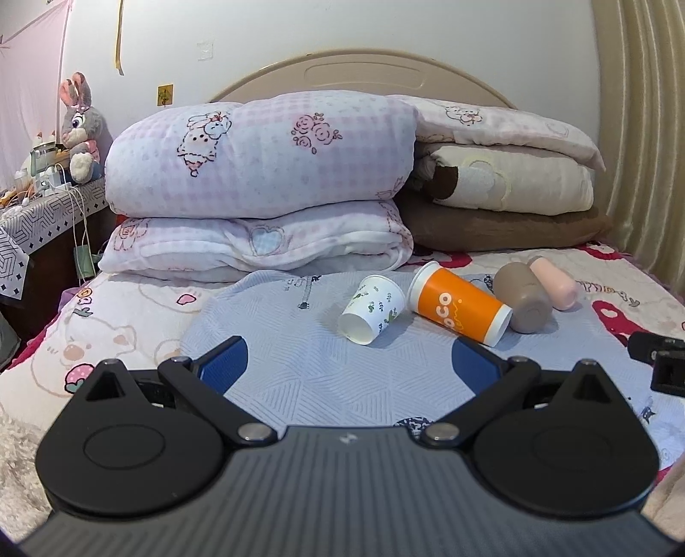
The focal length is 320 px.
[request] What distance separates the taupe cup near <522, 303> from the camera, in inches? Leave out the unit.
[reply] 15.3
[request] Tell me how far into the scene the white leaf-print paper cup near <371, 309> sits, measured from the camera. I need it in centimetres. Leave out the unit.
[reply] 40.1
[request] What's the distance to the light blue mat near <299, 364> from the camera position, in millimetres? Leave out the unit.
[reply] 364
